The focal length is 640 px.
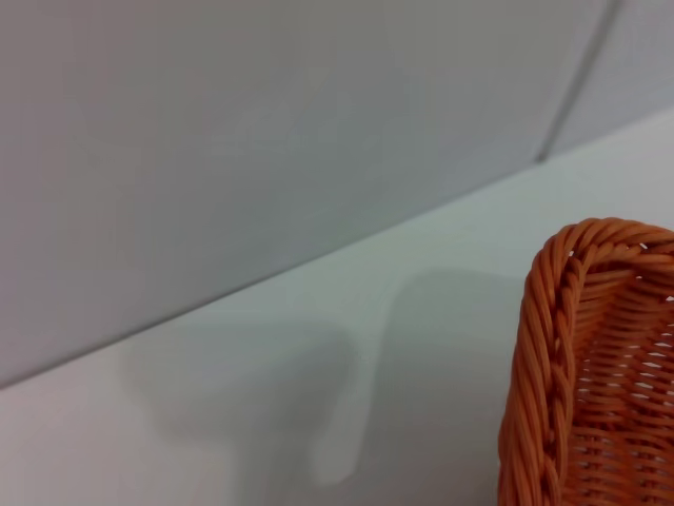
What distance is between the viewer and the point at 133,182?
219 mm

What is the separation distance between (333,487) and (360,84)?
16.6cm

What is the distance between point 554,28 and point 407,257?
0.127 metres

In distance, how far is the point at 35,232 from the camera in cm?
21.7

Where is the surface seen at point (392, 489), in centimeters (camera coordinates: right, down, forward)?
(2.6, 9.9, 27.4)

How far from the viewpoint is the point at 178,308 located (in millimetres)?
307

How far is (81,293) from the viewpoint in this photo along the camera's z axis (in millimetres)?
258

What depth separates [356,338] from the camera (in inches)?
12.14

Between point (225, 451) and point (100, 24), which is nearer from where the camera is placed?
point (100, 24)

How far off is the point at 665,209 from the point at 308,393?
0.222m

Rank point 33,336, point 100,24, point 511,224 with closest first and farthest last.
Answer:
point 100,24, point 33,336, point 511,224

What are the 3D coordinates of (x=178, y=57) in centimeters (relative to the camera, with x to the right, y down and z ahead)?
(-4.3, -5.6, 18.2)

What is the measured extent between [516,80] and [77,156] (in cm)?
18.7

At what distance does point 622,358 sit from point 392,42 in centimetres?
16.4

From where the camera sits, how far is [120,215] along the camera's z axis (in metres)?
0.230

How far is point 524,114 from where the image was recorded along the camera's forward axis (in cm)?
31.3

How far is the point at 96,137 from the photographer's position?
0.639ft

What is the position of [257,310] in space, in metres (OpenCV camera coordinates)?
(-0.035, 0.027, 0.314)

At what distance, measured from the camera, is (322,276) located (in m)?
0.325

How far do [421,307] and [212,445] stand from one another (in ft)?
0.389

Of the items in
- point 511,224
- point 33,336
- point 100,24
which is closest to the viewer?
point 100,24

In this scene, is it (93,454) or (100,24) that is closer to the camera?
(100,24)
